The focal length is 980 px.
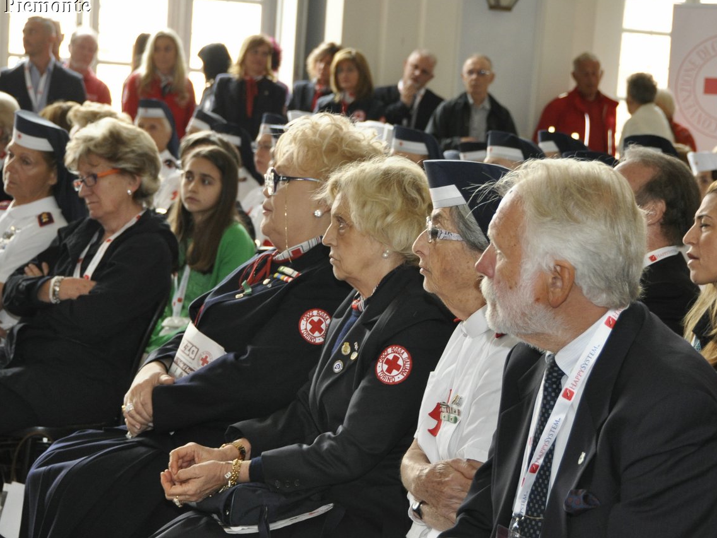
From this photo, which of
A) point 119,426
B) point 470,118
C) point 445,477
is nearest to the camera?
point 445,477

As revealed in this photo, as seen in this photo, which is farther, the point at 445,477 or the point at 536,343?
the point at 445,477

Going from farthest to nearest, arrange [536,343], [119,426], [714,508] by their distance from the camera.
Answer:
[119,426]
[536,343]
[714,508]

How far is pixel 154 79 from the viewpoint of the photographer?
265 inches

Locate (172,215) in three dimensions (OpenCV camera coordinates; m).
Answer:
(-0.82, -0.23, 4.32)

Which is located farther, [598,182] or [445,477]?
[445,477]

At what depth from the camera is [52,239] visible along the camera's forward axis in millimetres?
3986

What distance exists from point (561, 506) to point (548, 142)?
452 cm

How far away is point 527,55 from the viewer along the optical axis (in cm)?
717

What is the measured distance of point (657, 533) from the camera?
1387 millimetres

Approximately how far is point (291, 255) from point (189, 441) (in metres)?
0.61

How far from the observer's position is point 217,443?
278 cm

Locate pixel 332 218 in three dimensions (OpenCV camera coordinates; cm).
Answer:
(-7, -13, 250)

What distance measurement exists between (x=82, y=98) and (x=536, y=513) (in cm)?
529

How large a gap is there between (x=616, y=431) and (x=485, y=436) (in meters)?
0.57

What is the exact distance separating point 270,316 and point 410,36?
5447mm

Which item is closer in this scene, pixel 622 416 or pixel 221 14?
pixel 622 416

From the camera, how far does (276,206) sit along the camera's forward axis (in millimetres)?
2922

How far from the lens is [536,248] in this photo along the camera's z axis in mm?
1629

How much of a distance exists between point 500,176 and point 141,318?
1.68 meters

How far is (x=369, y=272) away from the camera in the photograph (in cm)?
246

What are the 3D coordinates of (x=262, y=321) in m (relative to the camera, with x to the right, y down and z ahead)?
(-0.28, 0.15, 2.83)

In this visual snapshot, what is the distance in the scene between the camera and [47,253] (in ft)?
12.6
